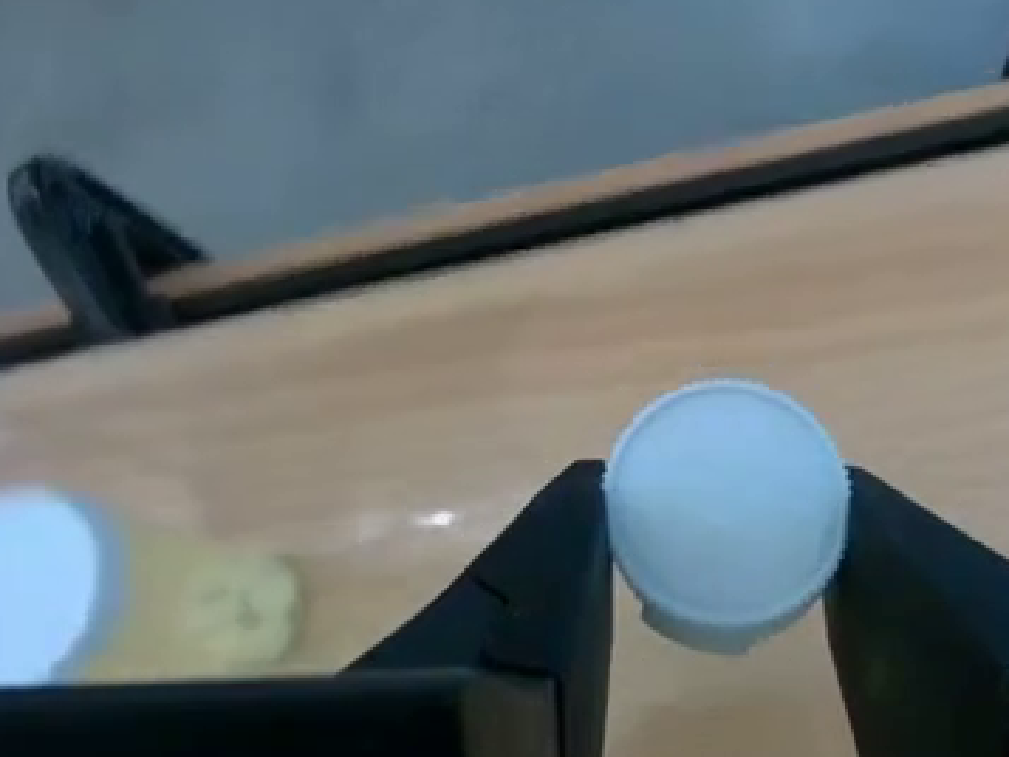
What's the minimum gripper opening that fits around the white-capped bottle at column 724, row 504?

Close to 26 mm.

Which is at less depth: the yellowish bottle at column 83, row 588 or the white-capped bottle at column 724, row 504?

Closer: the white-capped bottle

